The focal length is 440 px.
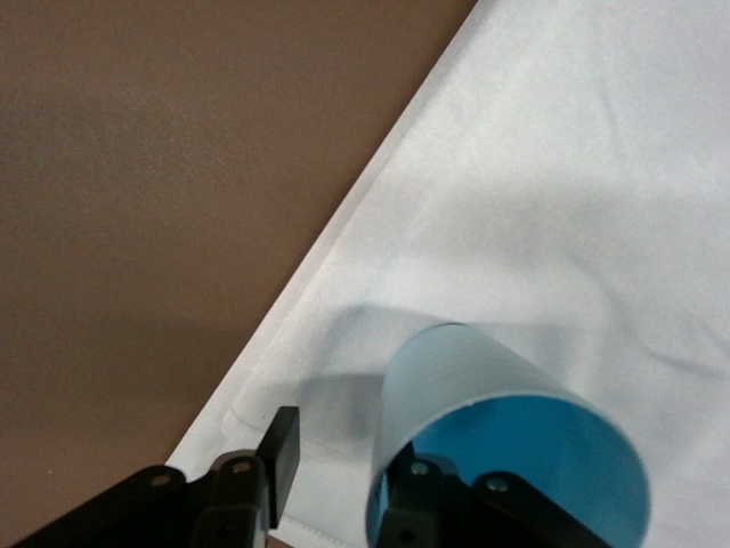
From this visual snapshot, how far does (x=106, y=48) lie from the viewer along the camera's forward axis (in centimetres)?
16.6

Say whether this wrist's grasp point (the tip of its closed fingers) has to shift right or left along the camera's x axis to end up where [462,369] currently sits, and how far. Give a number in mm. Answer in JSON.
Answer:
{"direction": "right", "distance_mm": 40}

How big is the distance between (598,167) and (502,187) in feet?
0.135

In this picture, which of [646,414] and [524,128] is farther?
[646,414]

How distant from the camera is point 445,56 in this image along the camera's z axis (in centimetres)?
17.1

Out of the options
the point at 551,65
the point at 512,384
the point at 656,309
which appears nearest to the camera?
the point at 512,384

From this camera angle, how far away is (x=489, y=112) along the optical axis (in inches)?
6.90

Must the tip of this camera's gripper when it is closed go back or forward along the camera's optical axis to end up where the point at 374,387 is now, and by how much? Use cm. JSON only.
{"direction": "forward", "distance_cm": 3.2}

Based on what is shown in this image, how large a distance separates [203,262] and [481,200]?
119 mm

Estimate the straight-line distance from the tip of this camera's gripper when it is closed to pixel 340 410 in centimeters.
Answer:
3.3

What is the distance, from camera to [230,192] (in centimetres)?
17.9

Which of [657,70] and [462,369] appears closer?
[462,369]

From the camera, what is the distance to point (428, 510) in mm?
94

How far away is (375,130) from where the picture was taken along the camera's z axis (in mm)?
178

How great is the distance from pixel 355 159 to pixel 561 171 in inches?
3.36

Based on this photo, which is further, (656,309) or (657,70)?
(656,309)

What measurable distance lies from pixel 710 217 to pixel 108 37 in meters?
0.255

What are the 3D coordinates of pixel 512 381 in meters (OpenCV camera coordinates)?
(0.042, 0.030, 0.128)

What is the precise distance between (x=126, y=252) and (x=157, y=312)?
28 millimetres

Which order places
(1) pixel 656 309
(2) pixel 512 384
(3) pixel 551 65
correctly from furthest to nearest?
(1) pixel 656 309 → (3) pixel 551 65 → (2) pixel 512 384

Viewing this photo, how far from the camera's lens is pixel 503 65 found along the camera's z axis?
0.563 ft

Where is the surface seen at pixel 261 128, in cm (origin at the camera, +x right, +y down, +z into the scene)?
(-4.2, -6.0, 17.5)

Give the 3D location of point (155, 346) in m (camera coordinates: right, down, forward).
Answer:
(-0.093, 0.029, 0.191)

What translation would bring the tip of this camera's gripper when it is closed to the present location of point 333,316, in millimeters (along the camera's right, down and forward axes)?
(-5, -46, 25)

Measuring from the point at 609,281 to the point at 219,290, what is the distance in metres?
0.169

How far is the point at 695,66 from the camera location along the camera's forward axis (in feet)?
0.576

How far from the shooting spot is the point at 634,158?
0.182 metres
